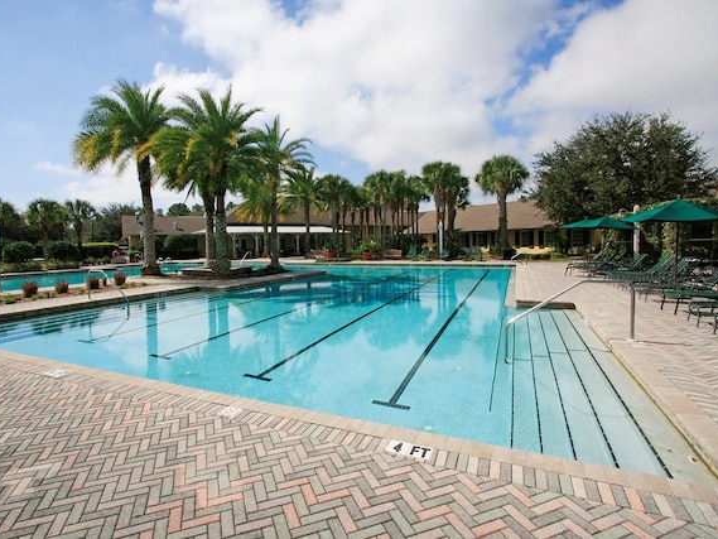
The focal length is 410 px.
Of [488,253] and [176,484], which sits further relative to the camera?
[488,253]

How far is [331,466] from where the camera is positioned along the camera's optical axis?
3308 millimetres

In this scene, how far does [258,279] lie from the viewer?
18318 mm

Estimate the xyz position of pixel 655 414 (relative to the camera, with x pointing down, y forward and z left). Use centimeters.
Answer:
(157, 455, -321)

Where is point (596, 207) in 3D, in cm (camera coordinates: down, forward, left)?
(-370, 2512, -1421)

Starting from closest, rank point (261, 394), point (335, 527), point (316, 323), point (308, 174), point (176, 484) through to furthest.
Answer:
point (335, 527) < point (176, 484) < point (261, 394) < point (316, 323) < point (308, 174)

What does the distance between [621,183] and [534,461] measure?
24.8 meters

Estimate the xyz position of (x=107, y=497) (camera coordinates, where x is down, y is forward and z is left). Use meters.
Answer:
(1.64, 2.93, 1.80)

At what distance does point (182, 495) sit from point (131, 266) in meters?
32.8

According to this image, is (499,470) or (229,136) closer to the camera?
(499,470)

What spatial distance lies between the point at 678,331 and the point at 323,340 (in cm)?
649

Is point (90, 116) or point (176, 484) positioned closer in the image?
point (176, 484)

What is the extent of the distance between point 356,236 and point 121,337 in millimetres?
40246

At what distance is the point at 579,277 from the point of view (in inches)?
671

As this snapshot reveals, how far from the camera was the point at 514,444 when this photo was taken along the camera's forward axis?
14.1 feet

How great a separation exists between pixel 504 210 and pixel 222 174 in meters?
20.9

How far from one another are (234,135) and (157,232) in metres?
28.8

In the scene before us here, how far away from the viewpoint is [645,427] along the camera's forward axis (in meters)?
4.35

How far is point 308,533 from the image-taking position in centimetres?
256

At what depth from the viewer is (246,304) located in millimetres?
13342

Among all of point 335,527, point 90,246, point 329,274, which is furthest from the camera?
point 90,246

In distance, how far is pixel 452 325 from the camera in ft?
32.9

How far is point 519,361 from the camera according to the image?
7025 mm
